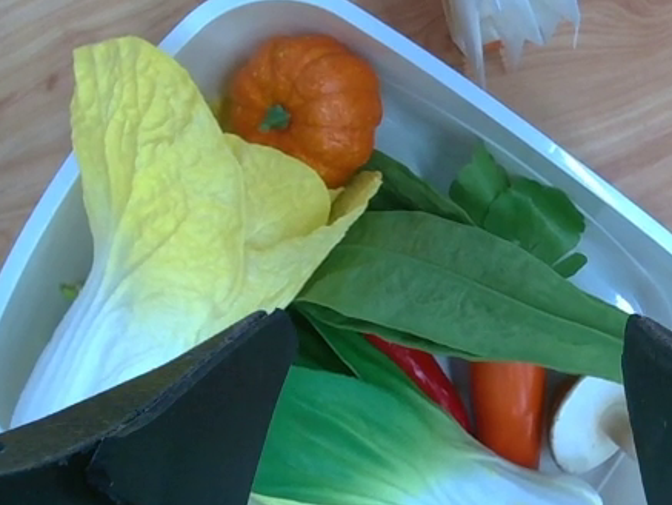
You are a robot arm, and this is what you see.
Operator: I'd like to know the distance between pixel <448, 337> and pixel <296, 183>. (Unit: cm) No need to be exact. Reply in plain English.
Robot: Straight-line distance, pixel <448, 337> to pixel <296, 183>: 11 cm.
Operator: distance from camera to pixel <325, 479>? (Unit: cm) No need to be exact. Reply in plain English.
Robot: Looking through the camera, pixel <325, 479> is about 34 cm away.
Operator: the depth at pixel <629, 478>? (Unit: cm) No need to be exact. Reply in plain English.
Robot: Pixel <629, 478> has a depth from the camera of 38 cm.
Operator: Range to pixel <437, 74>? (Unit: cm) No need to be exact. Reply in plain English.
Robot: Pixel <437, 74> appears at a camera distance of 31 cm.
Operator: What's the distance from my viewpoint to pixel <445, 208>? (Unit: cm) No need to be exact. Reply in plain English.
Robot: In this image, the depth of pixel <445, 208> is roughly 35 cm.
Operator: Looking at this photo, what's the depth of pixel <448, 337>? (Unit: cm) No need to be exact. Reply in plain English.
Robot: The photo places pixel <448, 337> at a depth of 33 cm.
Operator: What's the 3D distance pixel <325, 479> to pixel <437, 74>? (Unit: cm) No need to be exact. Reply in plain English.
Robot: The direct distance between pixel <325, 479> and pixel <437, 74> works out to 21 cm.
